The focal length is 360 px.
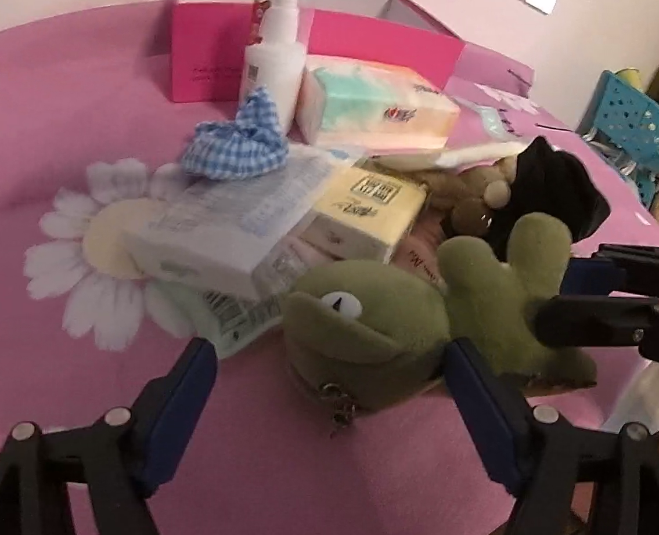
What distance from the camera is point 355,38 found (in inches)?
10.48

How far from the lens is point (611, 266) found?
0.436 ft

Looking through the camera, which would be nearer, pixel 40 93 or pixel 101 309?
pixel 101 309

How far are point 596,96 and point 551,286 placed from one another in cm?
98.4

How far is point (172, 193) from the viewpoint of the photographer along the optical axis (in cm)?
20.2

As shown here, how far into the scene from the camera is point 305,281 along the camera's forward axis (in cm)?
12.9

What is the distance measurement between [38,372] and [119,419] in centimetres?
8.9

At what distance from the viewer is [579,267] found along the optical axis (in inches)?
5.37

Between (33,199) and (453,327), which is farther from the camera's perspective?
(33,199)

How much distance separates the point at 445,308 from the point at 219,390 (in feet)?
0.311

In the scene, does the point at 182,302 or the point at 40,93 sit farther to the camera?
the point at 40,93

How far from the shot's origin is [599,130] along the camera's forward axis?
72.2cm

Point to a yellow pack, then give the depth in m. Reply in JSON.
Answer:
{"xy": [366, 212], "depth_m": 0.182}

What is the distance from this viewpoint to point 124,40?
1.036 feet

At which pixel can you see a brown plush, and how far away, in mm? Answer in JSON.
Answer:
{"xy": [476, 212], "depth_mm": 176}

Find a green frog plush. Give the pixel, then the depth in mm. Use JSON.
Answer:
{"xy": [401, 316], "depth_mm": 112}

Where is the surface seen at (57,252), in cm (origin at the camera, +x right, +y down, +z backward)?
(-14.9, -0.6, -15.4)

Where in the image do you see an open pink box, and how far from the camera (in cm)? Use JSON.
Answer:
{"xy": [331, 32], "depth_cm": 25.5}

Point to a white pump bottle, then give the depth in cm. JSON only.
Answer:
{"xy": [273, 55], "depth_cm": 20.8}

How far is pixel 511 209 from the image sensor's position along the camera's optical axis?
168 mm

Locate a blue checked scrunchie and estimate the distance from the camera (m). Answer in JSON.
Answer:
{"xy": [238, 142], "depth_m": 0.166}

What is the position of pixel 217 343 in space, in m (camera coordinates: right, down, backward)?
(-0.048, 0.033, -0.147)

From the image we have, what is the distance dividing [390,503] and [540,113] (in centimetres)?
63.5
